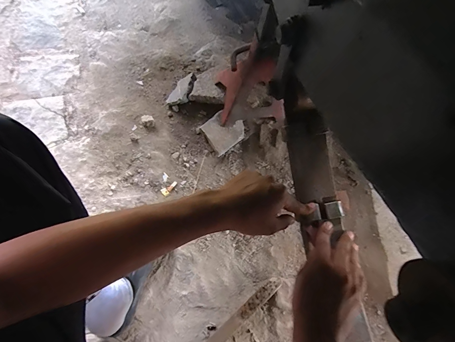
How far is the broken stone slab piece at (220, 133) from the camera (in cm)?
77.6
